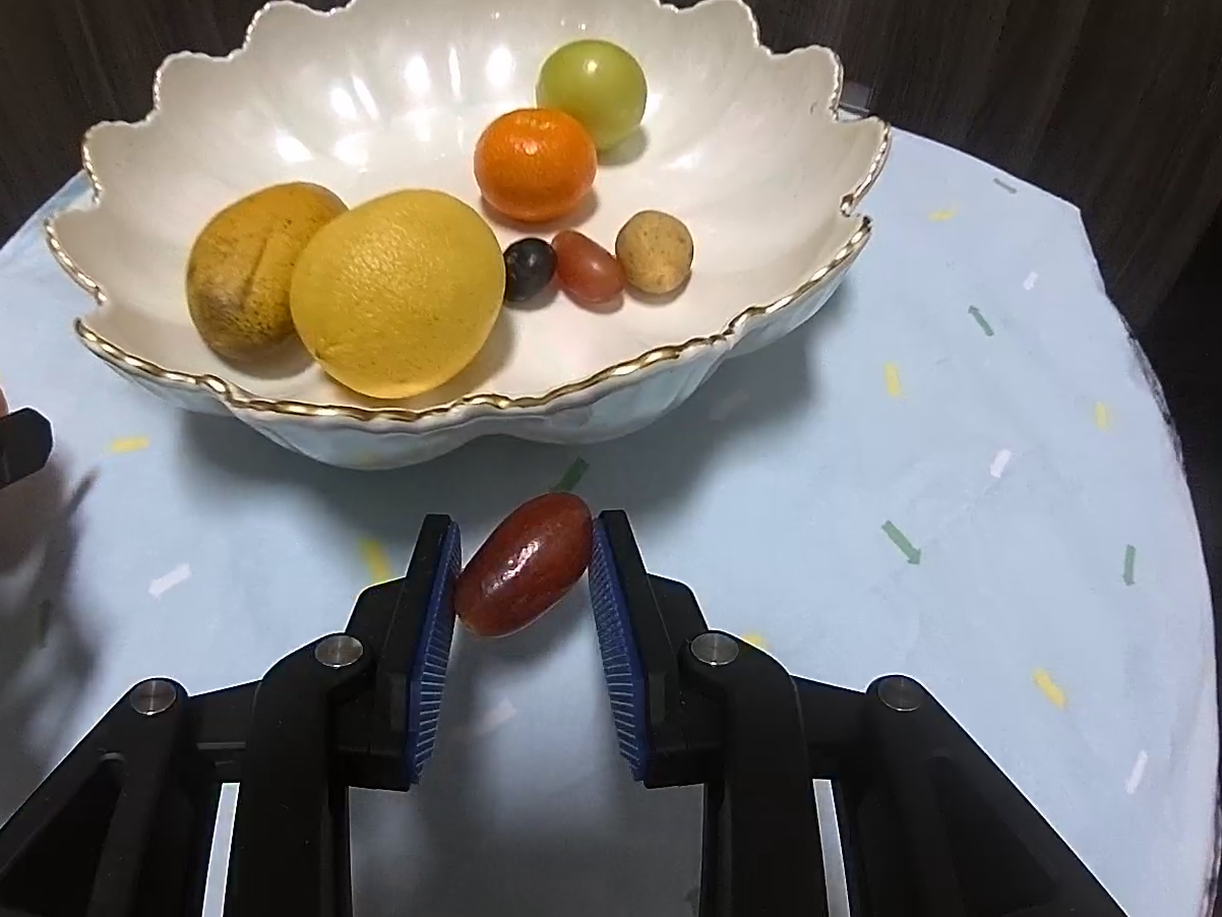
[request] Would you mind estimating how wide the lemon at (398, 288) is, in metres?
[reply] 0.056m
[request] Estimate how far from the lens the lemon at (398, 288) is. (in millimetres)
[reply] 146mm
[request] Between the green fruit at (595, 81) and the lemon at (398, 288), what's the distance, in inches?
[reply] 5.5in
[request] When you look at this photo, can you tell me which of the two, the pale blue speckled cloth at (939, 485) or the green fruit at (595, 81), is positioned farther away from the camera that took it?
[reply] the green fruit
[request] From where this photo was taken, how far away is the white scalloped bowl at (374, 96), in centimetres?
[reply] 28.4cm
